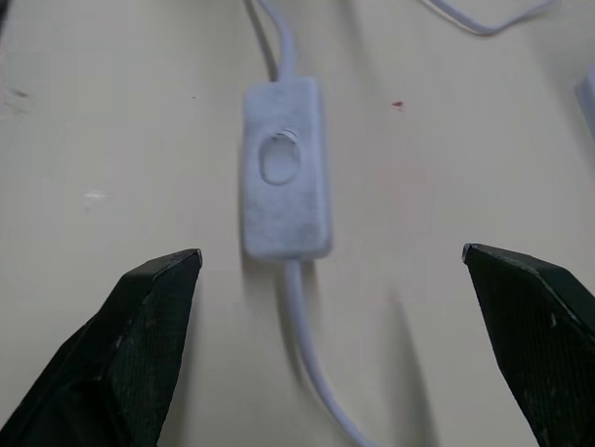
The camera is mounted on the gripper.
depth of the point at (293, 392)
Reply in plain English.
Relative to the camera, the point at (293, 392) sits at a depth of 11.9 cm.
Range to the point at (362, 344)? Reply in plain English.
The distance from the camera to the point at (362, 344) is 13.3 cm.
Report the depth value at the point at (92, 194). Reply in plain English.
The point at (92, 194) has a depth from the camera of 12.3 cm.
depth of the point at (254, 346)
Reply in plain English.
The camera's distance to the point at (254, 346) comes out to 12.0 cm.
